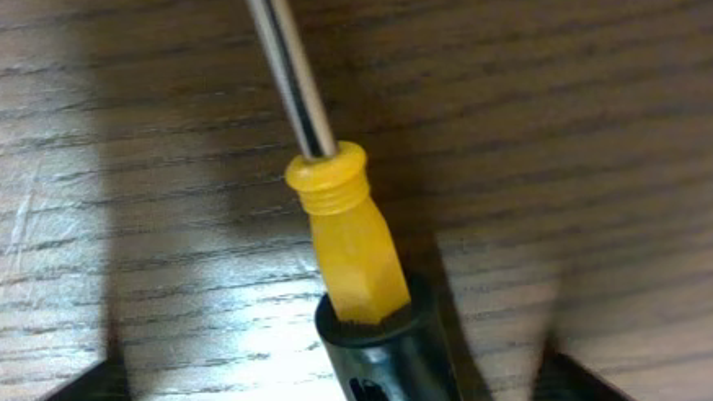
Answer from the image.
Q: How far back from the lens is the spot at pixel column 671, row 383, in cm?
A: 10.4 cm
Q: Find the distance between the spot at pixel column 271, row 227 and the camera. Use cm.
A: 8.2 cm
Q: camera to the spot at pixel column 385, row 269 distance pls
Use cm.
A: 7.1 cm
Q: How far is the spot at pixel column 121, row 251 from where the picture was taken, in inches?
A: 3.2 in
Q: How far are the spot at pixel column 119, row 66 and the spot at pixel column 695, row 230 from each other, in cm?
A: 9.1 cm
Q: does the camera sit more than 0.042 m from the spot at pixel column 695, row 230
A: Yes
